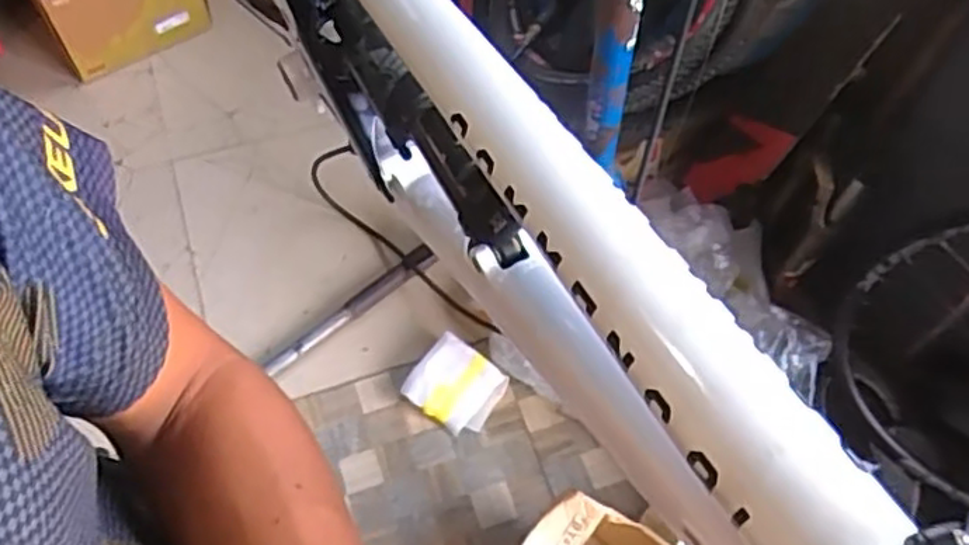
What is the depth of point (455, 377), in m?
1.465
